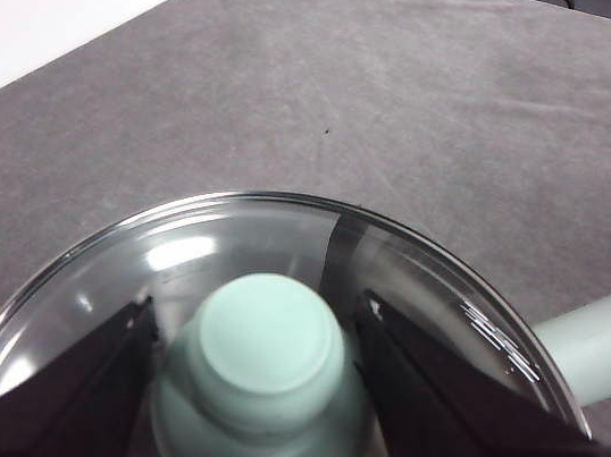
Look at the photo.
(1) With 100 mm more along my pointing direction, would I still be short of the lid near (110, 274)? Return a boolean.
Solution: false
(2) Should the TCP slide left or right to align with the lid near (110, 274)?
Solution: Left!
